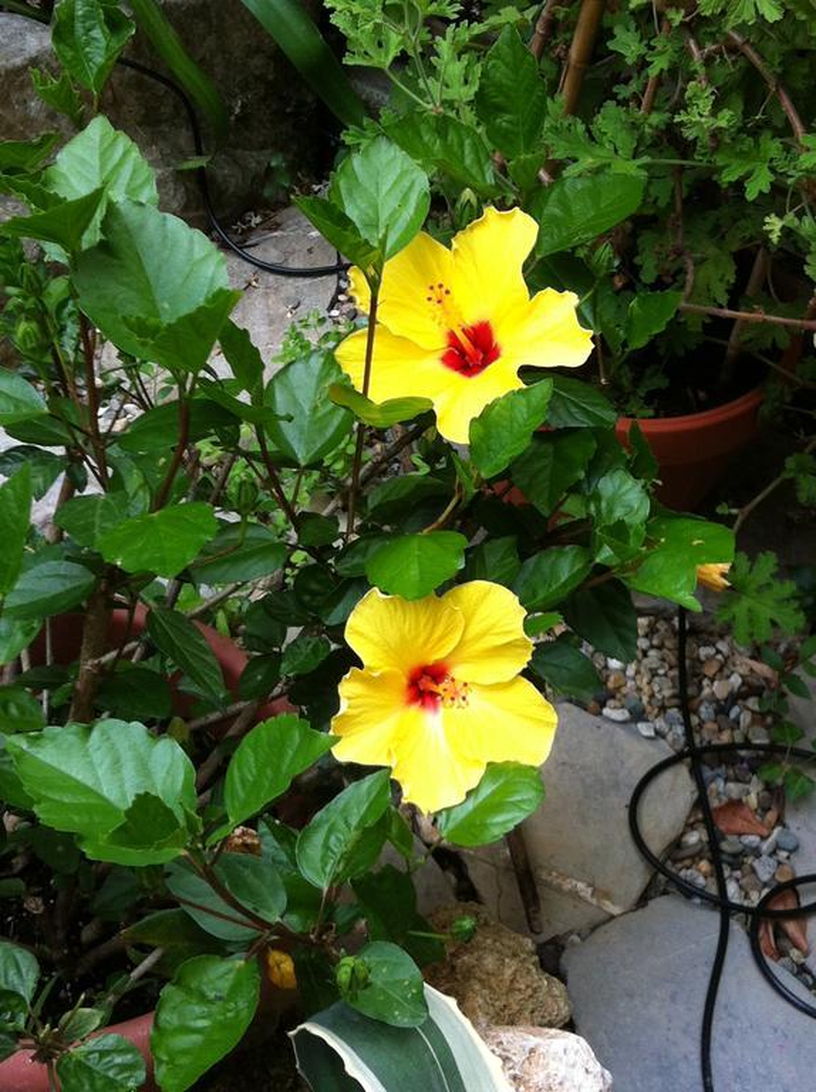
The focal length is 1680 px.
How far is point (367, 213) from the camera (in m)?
0.88
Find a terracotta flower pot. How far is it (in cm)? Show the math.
Pixel: (697, 447)
Edge pixels: (660, 471), (764, 397)
Span in pixels = √((764 − 660)² + (471 − 397)²) = 128 px
Real span ≈ 11.6 cm
Distance = focal length × real span ÷ span in pixels = 1680 × 11.6 ÷ 128 = 152.2 cm
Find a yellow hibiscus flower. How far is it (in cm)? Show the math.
Pixel: (462, 322)
Edge pixels: (346, 373), (573, 293)
Span in pixels = √((573 − 346)² + (373 − 293)²) = 241 px
Real span ≈ 13.6 cm
Distance = focal length × real span ÷ span in pixels = 1680 × 13.6 ÷ 241 = 94.8 cm
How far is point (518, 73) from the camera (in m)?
0.92
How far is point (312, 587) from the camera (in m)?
0.96
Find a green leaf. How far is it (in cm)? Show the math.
Pixel: (103, 781)
Edge pixels: (14, 764), (195, 799)
Span in pixels = √((195 − 14)² + (799 − 764)²) = 184 px
Real span ≈ 9.3 cm
Distance = focal length × real span ÷ span in pixels = 1680 × 9.3 ÷ 184 = 84.9 cm
